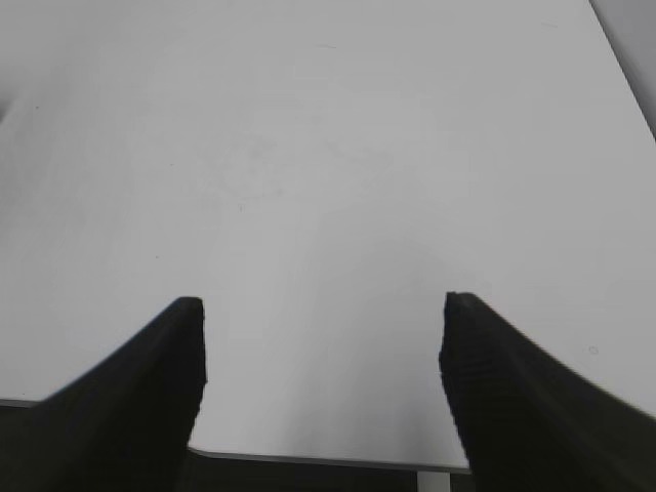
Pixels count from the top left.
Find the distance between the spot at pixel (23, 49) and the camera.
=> ~567 mm
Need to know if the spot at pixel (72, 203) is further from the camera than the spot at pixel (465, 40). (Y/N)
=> N
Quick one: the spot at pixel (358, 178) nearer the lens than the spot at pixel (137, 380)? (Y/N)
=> N
